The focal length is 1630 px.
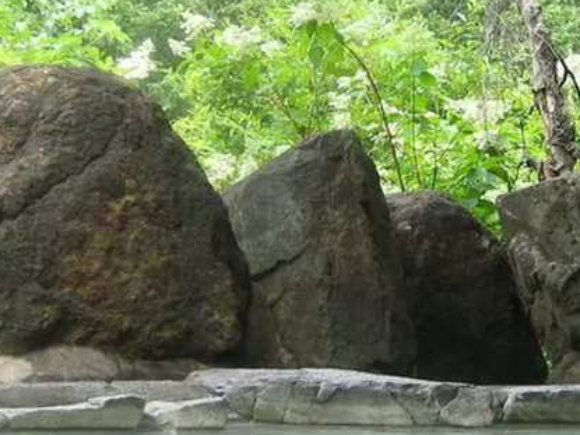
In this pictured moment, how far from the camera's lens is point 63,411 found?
7.39 metres

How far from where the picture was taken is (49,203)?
8714mm

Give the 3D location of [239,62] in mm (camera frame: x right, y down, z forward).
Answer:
(-418, -1294, 13606)

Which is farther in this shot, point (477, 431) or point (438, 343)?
point (438, 343)

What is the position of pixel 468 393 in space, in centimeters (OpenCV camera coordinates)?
(88, 87, 802)

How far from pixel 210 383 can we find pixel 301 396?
485 millimetres

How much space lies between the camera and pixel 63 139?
8812mm

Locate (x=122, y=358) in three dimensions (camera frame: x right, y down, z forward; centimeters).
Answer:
(-89, 75, 873)

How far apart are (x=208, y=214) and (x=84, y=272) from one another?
78 centimetres

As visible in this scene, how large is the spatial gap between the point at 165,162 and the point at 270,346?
118 centimetres

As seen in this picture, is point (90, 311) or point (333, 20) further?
point (333, 20)

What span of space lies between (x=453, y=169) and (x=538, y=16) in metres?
1.54

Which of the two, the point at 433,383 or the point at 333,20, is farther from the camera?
the point at 333,20

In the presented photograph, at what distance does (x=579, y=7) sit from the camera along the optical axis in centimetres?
3235

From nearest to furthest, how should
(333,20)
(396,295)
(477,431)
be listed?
(477,431) → (396,295) → (333,20)

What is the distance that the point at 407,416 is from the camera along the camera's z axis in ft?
26.0

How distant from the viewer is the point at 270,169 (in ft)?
31.2

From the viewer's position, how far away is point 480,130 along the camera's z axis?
485 inches

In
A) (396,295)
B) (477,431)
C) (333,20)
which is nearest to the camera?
(477,431)

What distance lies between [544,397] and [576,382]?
1.56 metres

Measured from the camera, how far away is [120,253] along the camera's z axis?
875cm

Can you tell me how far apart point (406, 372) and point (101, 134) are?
7.00ft

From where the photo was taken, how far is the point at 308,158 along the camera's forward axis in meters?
9.31
